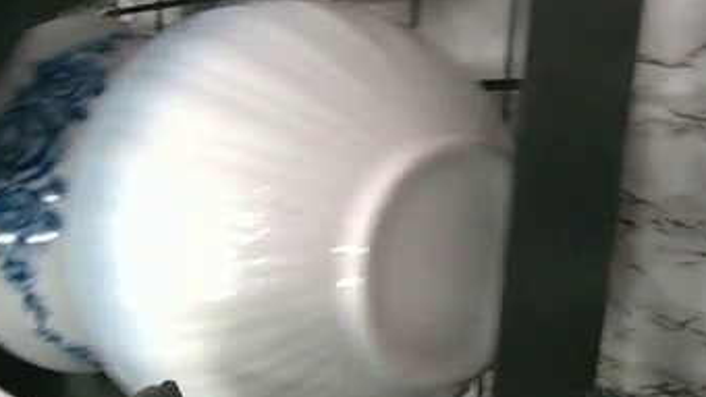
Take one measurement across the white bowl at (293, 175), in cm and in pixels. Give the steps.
Real size ≈ 9.3 cm
Edges: (76, 210), (504, 251)
Size in pixels = √((504 - 76)² + (251 - 210)²) = 430 px
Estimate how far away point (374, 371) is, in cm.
16.7
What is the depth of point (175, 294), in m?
0.163
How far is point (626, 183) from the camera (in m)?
0.225
